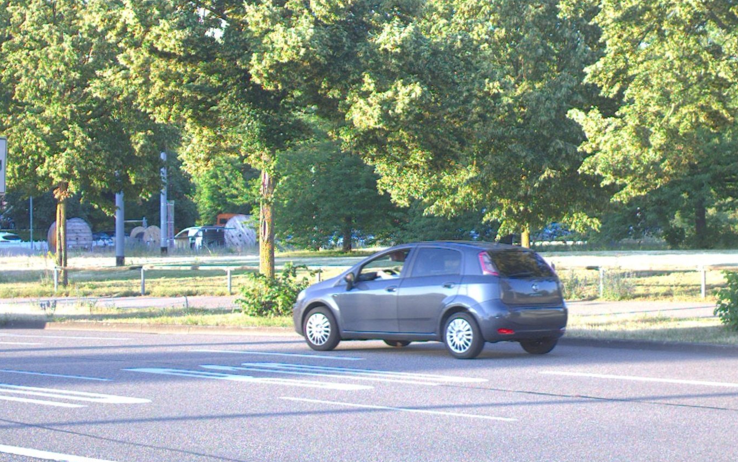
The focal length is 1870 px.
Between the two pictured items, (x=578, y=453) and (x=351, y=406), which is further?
(x=351, y=406)

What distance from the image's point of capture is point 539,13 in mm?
38496

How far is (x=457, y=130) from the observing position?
3347cm

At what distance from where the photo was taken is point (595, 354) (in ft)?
79.1

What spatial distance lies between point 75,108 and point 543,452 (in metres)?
32.4

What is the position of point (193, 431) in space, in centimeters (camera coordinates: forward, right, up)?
(1448, -135, -154)

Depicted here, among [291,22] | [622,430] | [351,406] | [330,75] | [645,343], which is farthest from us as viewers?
[330,75]

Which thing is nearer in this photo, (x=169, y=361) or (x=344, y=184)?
(x=169, y=361)

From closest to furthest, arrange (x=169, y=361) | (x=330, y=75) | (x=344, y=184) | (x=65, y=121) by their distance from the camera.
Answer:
(x=169, y=361) < (x=330, y=75) < (x=65, y=121) < (x=344, y=184)

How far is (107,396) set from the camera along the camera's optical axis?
1766 centimetres

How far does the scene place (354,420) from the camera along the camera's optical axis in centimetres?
1539

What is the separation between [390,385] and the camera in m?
19.2

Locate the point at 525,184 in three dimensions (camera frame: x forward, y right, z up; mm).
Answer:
(38656, 3236, 956)

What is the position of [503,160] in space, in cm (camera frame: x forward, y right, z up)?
(4144, 297, 154)

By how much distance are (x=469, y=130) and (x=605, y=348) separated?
30.0 ft

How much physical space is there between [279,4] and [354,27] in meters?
1.37

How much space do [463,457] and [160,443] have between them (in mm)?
2313

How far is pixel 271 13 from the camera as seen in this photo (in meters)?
31.5

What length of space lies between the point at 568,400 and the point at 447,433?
11.0ft

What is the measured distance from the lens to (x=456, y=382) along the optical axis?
64.3 feet

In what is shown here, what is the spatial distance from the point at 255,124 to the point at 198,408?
17433 mm

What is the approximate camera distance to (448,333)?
77.8 feet
